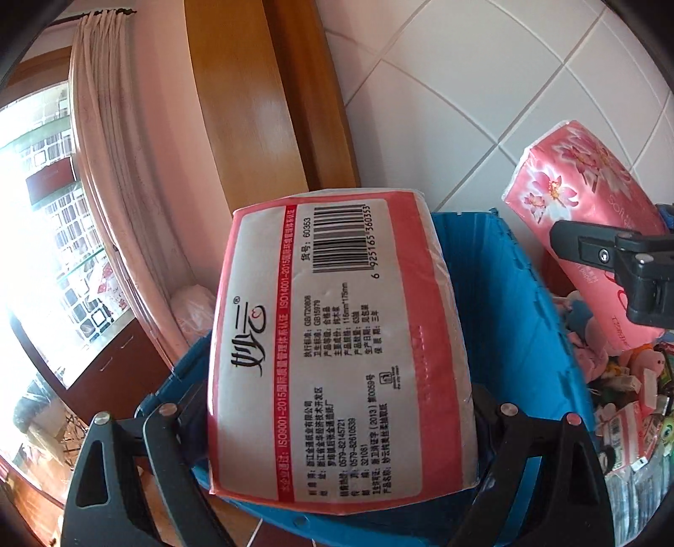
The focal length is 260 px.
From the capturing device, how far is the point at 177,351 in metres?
1.058

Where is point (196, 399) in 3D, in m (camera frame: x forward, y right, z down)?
(0.076, -0.050, 0.041)

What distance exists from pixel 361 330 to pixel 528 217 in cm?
9.6

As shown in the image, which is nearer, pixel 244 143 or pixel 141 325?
pixel 244 143

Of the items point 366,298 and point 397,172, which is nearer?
point 366,298

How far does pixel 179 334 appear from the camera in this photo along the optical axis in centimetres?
104.0

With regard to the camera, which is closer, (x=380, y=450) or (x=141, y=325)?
(x=380, y=450)

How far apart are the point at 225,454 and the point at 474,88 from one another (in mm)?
851

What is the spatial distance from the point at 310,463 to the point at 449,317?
62mm

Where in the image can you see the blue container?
(544, 303)

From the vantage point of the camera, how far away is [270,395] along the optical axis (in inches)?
2.80

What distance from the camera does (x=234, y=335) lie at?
0.081 m

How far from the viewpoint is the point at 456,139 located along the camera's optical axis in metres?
0.605

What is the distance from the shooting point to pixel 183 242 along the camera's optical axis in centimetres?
116.4

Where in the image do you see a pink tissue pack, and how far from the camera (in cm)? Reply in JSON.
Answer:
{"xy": [333, 345], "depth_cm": 7.7}

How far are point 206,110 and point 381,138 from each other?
567mm

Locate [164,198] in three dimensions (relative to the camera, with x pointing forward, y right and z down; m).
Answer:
(1.033, -0.860, -0.423)

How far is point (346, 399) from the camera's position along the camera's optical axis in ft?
0.227

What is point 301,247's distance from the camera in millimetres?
93
